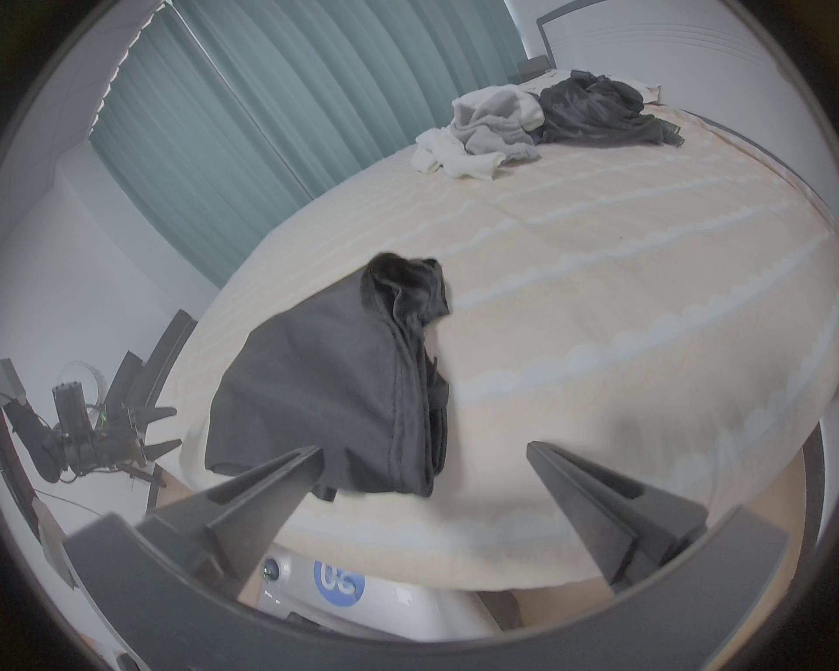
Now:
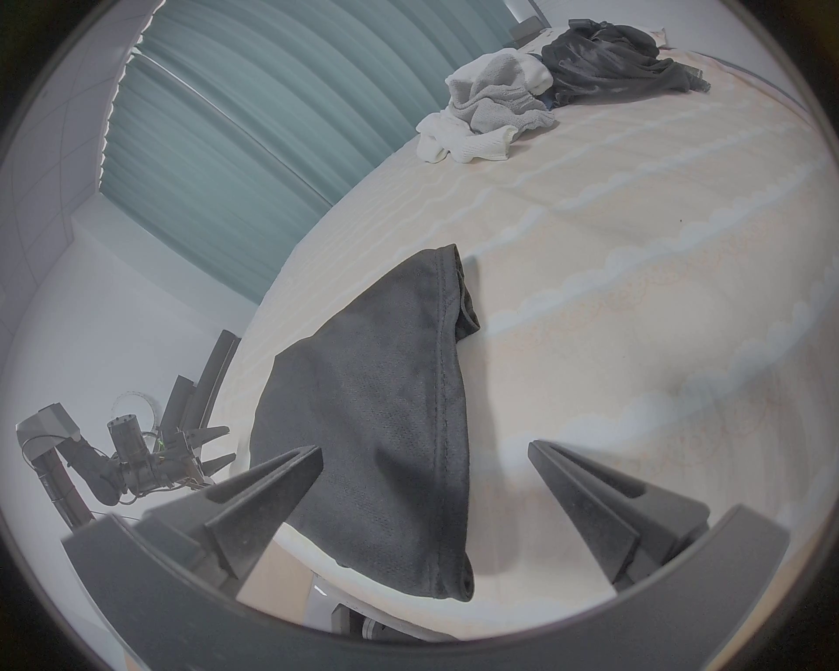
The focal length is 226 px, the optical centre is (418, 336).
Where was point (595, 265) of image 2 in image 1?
[550, 262]
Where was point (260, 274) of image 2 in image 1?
[227, 257]
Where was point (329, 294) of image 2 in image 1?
[311, 274]
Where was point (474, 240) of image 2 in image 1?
[456, 240]
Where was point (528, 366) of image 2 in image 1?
[495, 325]
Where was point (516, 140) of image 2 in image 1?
[502, 166]
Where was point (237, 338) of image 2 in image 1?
[193, 321]
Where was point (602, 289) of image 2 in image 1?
[554, 278]
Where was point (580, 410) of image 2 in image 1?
[536, 354]
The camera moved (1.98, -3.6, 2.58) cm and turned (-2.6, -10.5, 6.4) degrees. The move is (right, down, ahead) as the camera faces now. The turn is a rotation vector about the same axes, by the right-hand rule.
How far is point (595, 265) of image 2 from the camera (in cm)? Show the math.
In image 1: (550, 262)
Lens distortion: too large to triangulate
Depth ~ 10.7 cm
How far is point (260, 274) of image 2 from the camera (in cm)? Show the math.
In image 1: (227, 257)
Lens distortion: too large to triangulate
Depth ~ 200.4 cm
